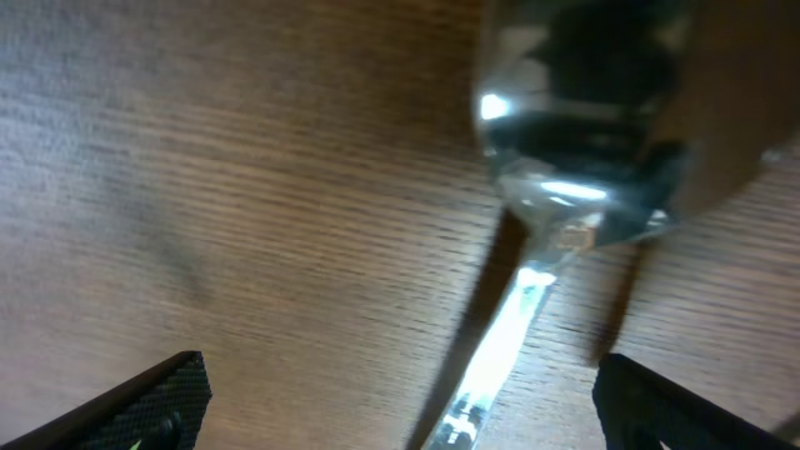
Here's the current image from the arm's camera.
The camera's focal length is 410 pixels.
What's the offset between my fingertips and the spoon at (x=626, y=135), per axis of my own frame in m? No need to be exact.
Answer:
That's 0.04 m right, 0.06 m up and 0.01 m back.
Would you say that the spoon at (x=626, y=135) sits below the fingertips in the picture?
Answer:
No.
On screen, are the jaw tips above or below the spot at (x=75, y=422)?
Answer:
The jaw tips appear above the spot at (x=75, y=422) in the 2D image.
